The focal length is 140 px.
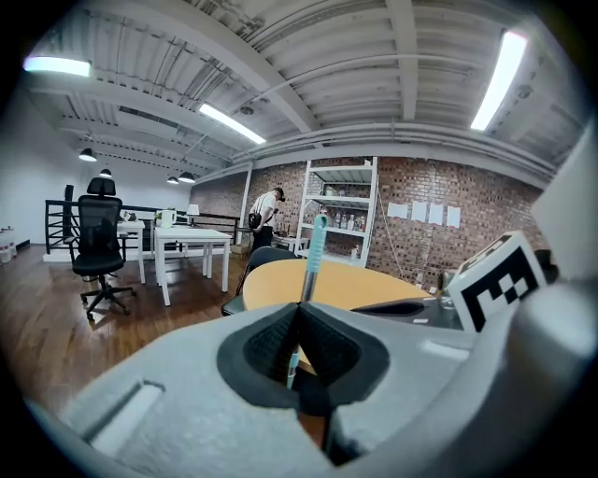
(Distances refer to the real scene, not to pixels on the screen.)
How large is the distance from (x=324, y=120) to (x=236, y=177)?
307.7cm

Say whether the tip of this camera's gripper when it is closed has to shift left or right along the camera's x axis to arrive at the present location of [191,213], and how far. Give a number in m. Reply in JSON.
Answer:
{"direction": "left", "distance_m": 1.770}

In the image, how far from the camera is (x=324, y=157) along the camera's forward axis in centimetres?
256.8

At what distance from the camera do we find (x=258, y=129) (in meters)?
2.613

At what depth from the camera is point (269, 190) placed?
329.4cm

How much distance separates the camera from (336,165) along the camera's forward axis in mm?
2447

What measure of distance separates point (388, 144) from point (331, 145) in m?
1.086

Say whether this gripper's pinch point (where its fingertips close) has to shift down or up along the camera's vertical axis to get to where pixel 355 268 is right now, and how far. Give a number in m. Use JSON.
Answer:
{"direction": "down", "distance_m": 0.200}

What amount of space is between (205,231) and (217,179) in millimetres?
4116

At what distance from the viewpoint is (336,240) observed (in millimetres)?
2466

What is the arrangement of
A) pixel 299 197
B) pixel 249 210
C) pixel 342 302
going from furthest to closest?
pixel 249 210 > pixel 299 197 > pixel 342 302

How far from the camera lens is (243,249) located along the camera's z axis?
3216 mm

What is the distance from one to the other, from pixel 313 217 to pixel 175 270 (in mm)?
2675

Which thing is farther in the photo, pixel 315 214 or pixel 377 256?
pixel 315 214

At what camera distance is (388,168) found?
6.432 ft

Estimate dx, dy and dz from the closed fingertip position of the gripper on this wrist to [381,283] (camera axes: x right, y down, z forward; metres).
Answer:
(0.504, 0.236, 0.664)

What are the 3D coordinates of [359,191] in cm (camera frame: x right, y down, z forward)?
(104.8, -77.5, 226.9)

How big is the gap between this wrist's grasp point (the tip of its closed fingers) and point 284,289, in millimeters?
491

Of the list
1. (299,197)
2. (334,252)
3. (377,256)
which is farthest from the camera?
(299,197)

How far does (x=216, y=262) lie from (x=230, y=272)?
578 millimetres

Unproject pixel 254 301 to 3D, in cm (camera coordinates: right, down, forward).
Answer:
(-14.7, 21.6, 43.6)

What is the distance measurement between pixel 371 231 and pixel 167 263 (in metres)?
3.663

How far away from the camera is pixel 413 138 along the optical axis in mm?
1494

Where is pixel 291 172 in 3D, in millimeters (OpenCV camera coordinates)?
(-146, -1433, 2969)

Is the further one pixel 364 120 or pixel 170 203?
pixel 170 203

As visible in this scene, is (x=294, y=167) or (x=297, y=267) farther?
(x=294, y=167)

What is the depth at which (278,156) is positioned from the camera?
317.4cm
